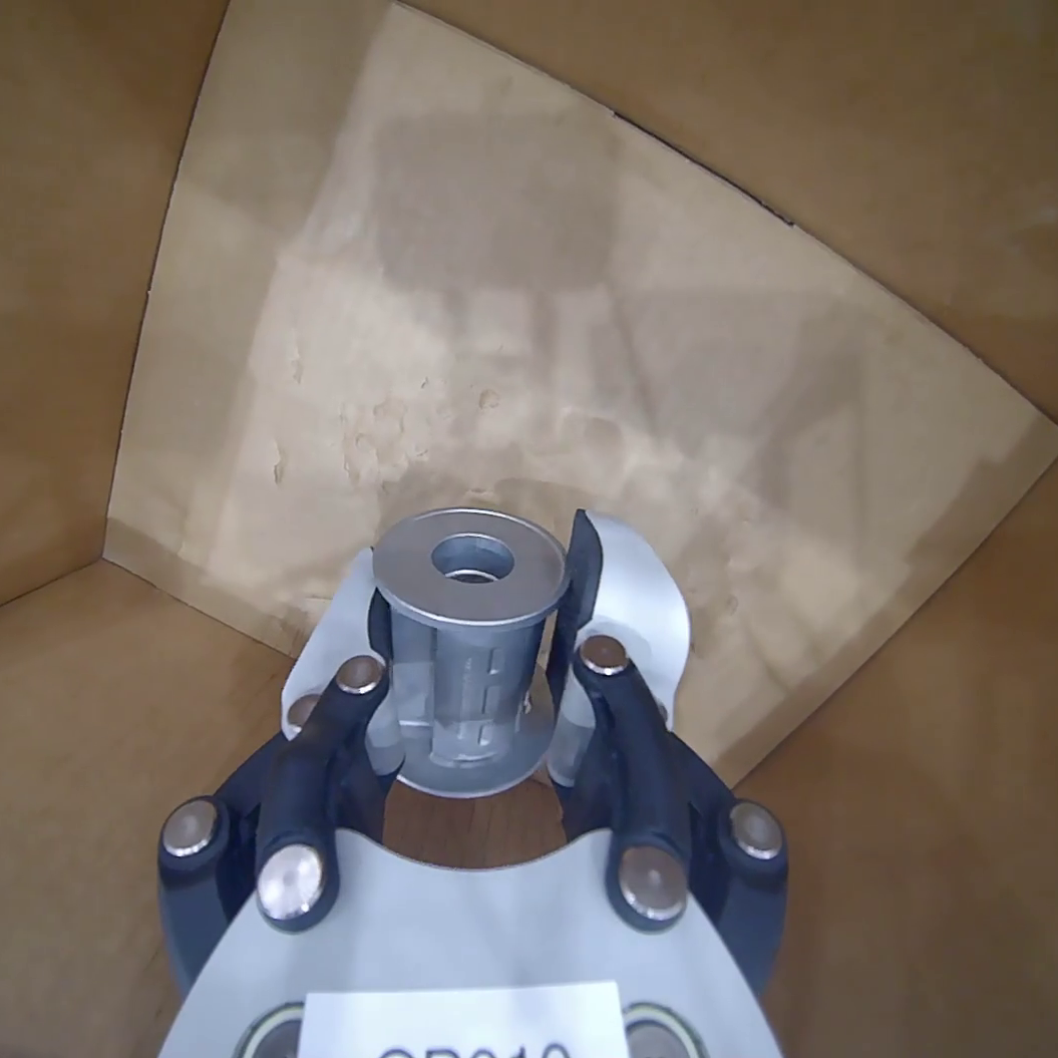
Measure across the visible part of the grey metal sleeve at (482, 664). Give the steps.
Actual span ~ 6.8 cm
Opposite edges: (461, 509), (499, 789)
Span in the image = sqrt((499 - 461)**2 + (789 - 509)**2) = 283 px
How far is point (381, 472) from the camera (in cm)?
17.0
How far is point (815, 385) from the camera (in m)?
0.146
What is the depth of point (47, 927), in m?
0.102
